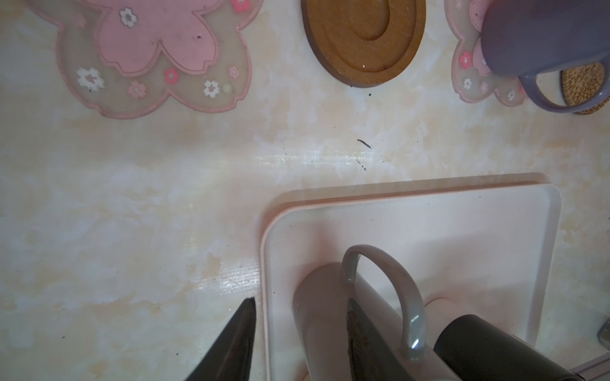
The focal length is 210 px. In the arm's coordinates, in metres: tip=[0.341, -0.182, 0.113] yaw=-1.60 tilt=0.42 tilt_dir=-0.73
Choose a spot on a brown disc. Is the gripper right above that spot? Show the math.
Brown disc: pixel (363, 35)
Spot straight below the gripper: (271, 230)
Error right in the image ≈ 0.082 m
Error up in the image ≈ 0.155 m
Image right, in the arm's axes = (cos(yaw), sin(yaw)) = (cos(-1.60), sin(-1.60)) = (-0.029, -1.000)
Image up, in the arm's axes = (-sin(yaw), cos(yaw)) = (1.000, -0.029)
Move = error right × image right + error up × image up = 0.082 × (-0.029, -1.000) + 0.155 × (1.000, -0.029) = (0.153, -0.086) m
New position = tip + move = (0.341, -0.182) + (0.153, -0.086) = (0.494, -0.268) m
Distance to move = √(0.153² + (-0.086)²) = 0.176 m
Lined up (within 0.02 m)? 0.176 ≥ 0.02, so no
